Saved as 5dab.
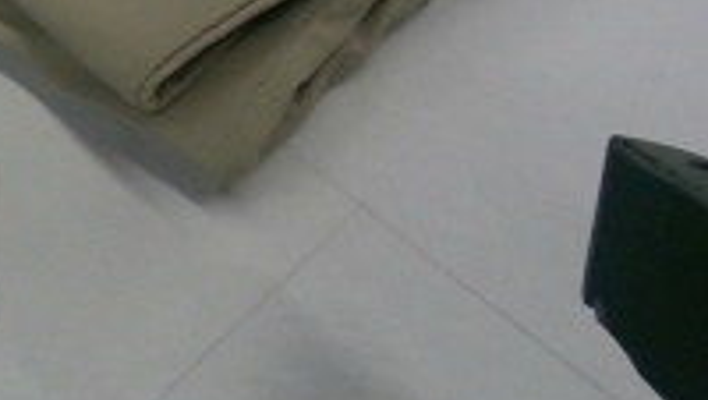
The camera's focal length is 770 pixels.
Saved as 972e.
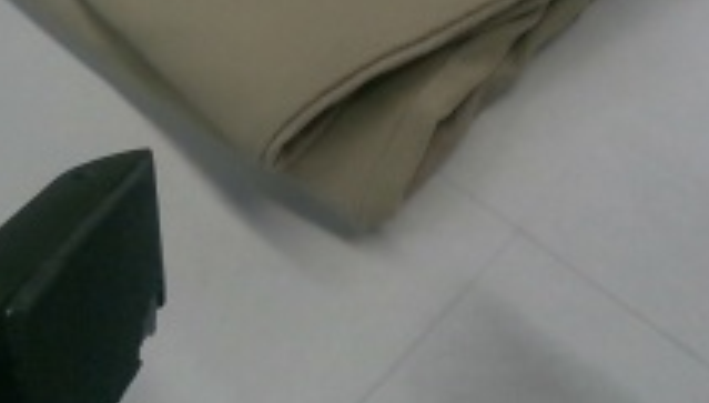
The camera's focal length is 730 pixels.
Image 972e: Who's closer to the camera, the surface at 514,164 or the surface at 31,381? the surface at 31,381
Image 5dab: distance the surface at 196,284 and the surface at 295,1 about 6.6 cm
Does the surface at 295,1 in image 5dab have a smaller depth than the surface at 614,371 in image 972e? no
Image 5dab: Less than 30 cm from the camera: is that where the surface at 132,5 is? yes
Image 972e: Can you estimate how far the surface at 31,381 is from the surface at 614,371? about 11.1 cm
